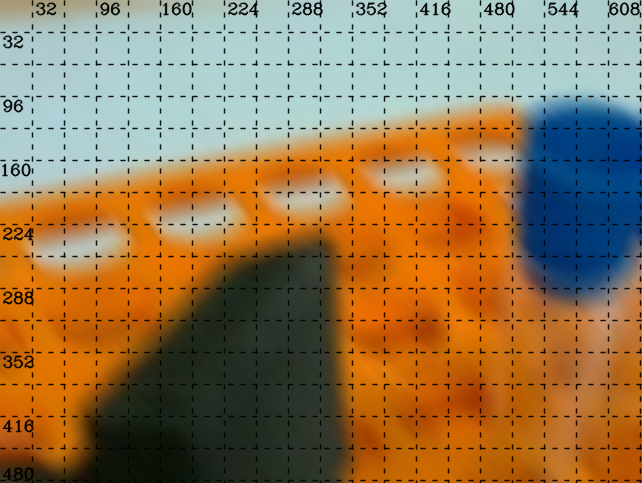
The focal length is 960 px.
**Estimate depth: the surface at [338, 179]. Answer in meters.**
0.216 m

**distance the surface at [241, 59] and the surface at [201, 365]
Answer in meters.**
0.283 m

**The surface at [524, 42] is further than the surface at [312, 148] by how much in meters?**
0.145 m

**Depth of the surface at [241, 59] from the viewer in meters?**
0.352 m

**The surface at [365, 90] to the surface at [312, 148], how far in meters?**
0.119 m

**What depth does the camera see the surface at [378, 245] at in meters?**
0.198 m

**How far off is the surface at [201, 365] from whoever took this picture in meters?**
0.079 m

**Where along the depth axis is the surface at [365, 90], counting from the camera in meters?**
0.336 m

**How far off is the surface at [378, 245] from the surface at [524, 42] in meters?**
0.198 m

